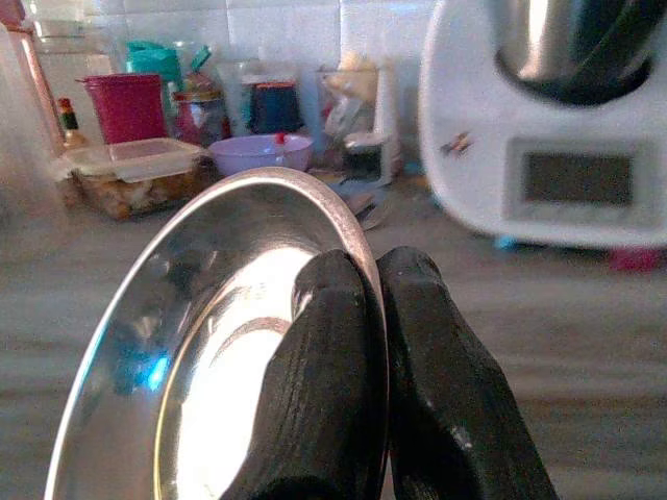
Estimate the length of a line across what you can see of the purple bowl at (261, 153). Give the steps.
True size ≈ 12.9 cm
Opposite edges: (213, 157), (312, 150)
Apparent size = √((312 − 213)² + (157 − 150)²) = 99 px
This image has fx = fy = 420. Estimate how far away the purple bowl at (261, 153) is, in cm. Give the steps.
Distance = focal length × true size / apparent size = 420 × 12.9 / 99 = 54.7 cm
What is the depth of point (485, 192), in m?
0.387
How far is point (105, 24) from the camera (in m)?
0.651
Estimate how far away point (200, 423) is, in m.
0.163
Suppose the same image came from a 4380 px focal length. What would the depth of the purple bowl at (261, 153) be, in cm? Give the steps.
Distance = focal length × true size / apparent size = 4380 × 12.9 / 99 = 570.7 cm
